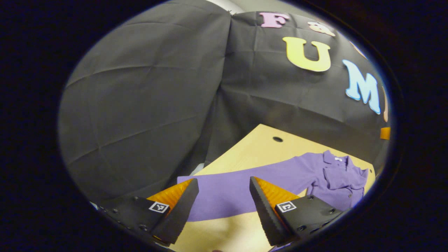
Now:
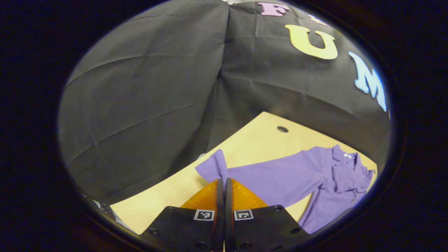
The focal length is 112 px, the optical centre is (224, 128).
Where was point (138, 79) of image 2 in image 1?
[144, 89]
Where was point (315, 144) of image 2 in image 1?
[307, 150]
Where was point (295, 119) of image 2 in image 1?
[288, 130]
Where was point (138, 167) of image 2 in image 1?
[139, 174]
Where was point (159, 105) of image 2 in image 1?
[163, 116]
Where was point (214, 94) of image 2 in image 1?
[213, 107]
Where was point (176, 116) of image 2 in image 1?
[179, 126]
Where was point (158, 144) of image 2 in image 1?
[160, 152]
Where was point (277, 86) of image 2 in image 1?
[272, 100]
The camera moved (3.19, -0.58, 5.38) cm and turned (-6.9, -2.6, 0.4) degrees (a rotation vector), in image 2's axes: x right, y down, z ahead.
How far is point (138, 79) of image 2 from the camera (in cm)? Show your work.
Same point in image 1: (144, 89)
Lens distortion: too large to triangulate
Depth by eye: about 39.1 cm
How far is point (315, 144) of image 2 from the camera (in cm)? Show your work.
Same point in image 1: (307, 150)
Lens distortion: too large to triangulate
Depth by eye: about 36.2 cm
